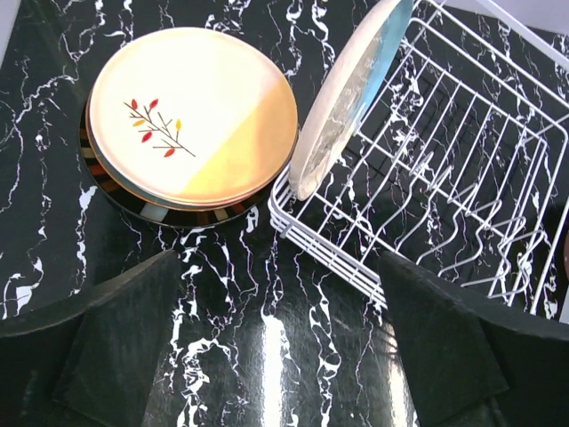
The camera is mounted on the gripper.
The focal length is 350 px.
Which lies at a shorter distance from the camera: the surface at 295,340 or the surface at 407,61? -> the surface at 295,340
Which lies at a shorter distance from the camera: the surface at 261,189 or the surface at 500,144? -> the surface at 261,189
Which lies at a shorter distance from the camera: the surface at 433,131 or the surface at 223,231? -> the surface at 223,231
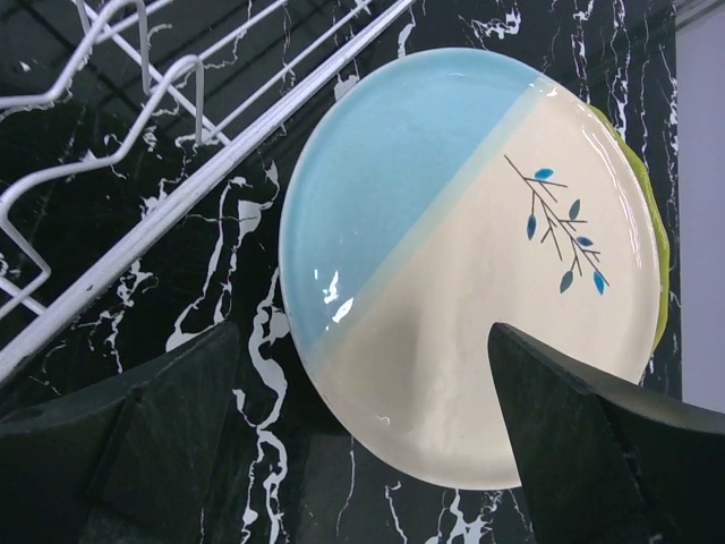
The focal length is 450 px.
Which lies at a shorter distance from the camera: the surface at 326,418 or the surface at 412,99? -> the surface at 412,99
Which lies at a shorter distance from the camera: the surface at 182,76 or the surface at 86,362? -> the surface at 86,362
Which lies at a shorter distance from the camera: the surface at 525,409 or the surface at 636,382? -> the surface at 525,409
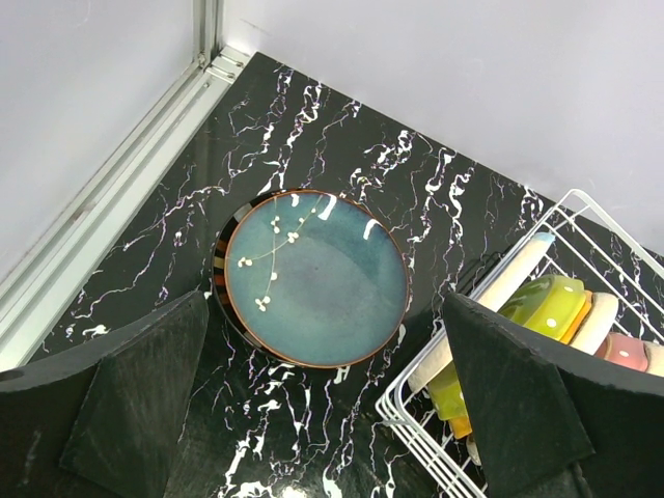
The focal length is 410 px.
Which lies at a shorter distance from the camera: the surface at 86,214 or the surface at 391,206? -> the surface at 86,214
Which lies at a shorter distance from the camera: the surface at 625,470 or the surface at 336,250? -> the surface at 625,470
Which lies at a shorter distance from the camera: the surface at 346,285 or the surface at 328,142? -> the surface at 346,285
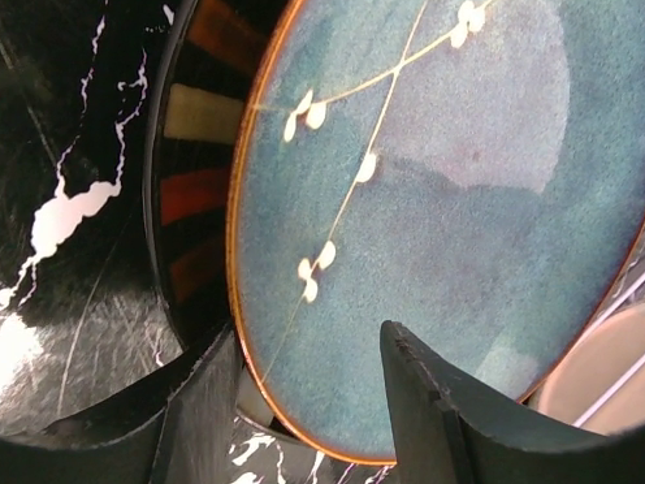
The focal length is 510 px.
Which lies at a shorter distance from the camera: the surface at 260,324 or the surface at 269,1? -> the surface at 269,1
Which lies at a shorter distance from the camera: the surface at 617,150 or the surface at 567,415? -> the surface at 617,150
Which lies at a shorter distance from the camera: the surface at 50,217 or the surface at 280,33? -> the surface at 280,33
